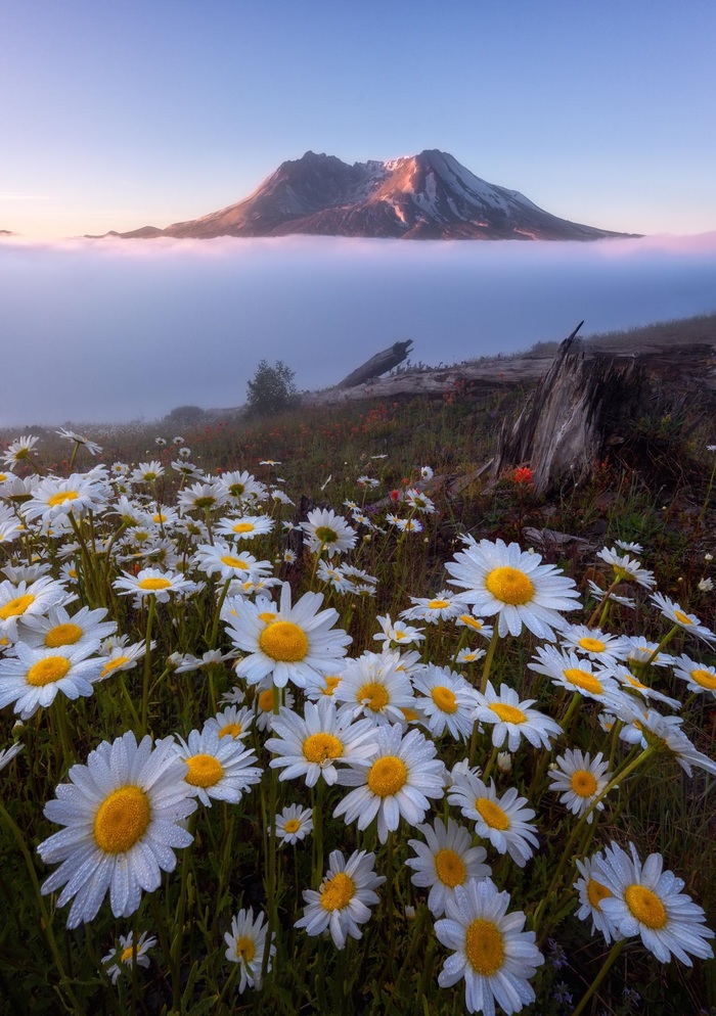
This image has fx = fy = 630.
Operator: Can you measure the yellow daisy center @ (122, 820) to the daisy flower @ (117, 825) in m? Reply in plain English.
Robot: About 0.002 m.
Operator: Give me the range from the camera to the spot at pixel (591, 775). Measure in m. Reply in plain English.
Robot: About 0.258 m from the camera.
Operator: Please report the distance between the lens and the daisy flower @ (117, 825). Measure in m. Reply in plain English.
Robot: It's 0.182 m away.
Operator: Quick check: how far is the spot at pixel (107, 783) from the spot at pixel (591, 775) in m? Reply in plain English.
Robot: I'd say 0.187 m.
